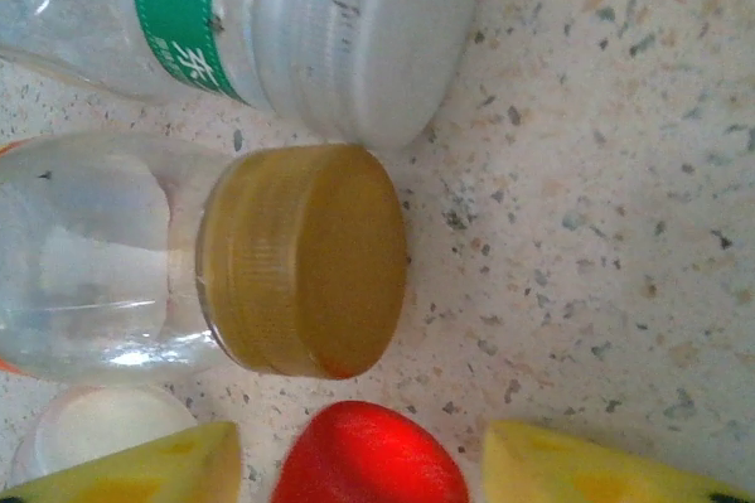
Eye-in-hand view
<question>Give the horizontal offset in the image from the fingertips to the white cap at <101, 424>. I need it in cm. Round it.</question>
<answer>Left 6 centimetres</answer>
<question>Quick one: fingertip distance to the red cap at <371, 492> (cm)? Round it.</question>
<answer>Approx. 2 centimetres</answer>
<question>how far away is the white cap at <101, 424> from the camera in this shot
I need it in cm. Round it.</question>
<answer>Approx. 11 centimetres</answer>
